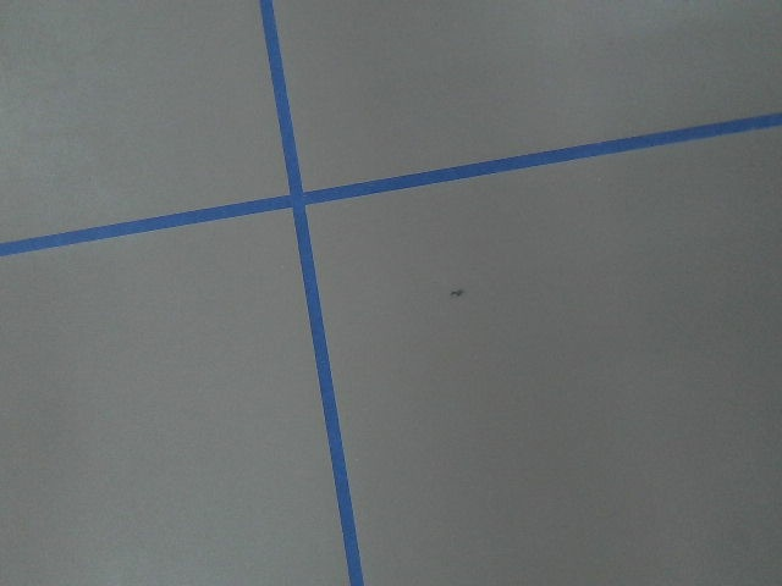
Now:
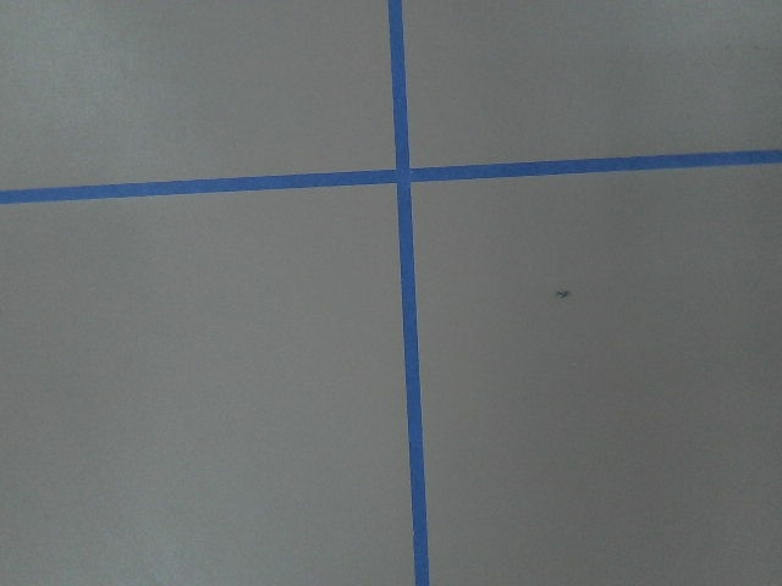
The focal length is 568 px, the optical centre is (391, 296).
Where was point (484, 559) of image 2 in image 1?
[412, 551]
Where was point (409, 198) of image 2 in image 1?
[306, 220]
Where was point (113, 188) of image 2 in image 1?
[29, 242]
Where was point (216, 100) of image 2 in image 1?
[117, 150]
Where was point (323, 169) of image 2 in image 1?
[222, 202]
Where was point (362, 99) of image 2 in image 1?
[251, 133]
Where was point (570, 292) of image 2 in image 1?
[464, 290]
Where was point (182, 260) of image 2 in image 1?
[100, 302]
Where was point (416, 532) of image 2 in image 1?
[345, 533]
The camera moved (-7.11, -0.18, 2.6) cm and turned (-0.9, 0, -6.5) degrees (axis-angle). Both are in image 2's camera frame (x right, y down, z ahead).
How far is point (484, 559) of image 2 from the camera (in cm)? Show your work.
Same point in image 1: (412, 551)
Lens distortion: small
With the camera's turn undone = (412, 551) rotated by (0.9, 0, 6.5) degrees = (384, 541)
Shift in x = 384 - 484 = -100 px
Pixels from centre = 384 - 391 = -7 px
Depth = (focal length * move right - pixels from centre * move ahead) / shift = (568 * (-7.11) - (-7) * 2.6) / (-100) = (-4038.48 - (-18.2)) / (-100) = -4020.28 / (-100) = 40.2 cm
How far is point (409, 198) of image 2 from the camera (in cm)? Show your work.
Same point in image 1: (306, 220)
Lens distortion: small
With the camera's turn undone = (306, 220) rotated by (0.9, 0, 6.5) degrees = (315, 202)
Shift in x = 315 - 409 = -94 px
Pixels from centre = 315 - 391 = -76 px
Depth = (focal length * move right - pixels from centre * move ahead) / shift = (568 * (-7.11) - (-76) * 2.6) / (-94) = (-4038.48 - (-197.6)) / (-94) = -3840.88 / (-94) = 40.9 cm
